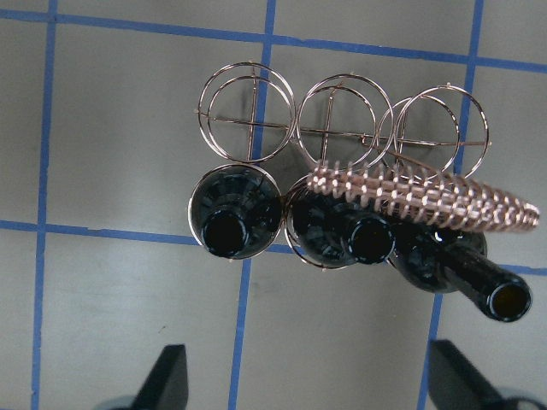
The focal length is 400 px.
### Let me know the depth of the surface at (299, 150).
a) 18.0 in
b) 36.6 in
a)

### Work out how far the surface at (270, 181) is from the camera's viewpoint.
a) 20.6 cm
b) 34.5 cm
b)

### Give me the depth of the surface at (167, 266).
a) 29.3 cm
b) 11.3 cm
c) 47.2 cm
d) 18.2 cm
c)

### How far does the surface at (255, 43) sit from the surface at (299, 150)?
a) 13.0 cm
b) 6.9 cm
a)

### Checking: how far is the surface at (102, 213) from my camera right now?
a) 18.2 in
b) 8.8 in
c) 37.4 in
a)

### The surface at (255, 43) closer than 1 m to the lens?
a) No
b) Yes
b)

